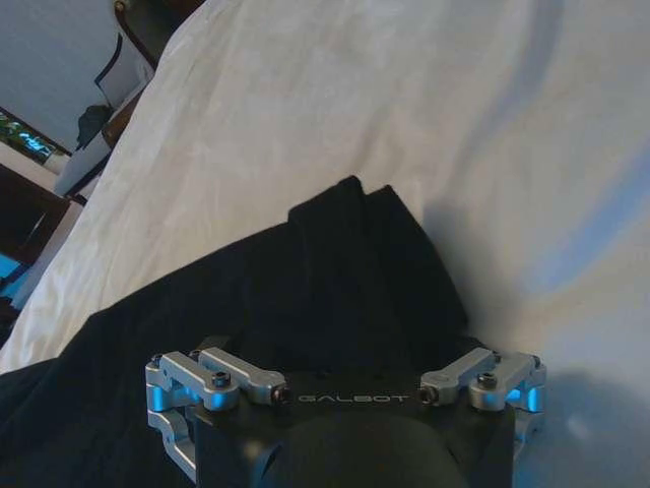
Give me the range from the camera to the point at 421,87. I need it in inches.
11.8 inches
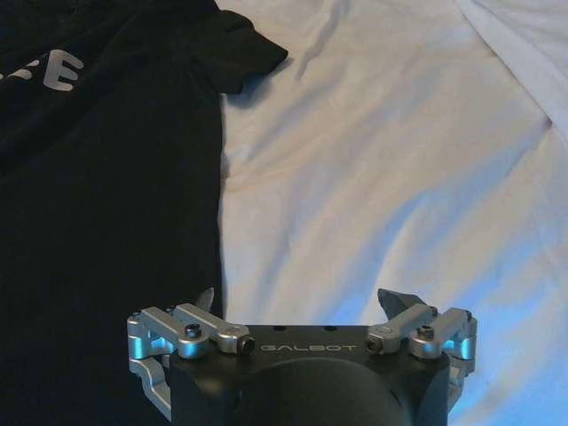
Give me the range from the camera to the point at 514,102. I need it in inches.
14.9 inches
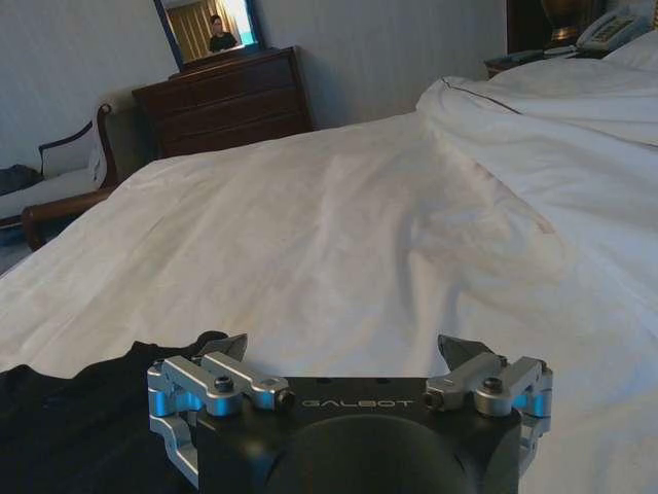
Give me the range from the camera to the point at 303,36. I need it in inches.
119.0 inches
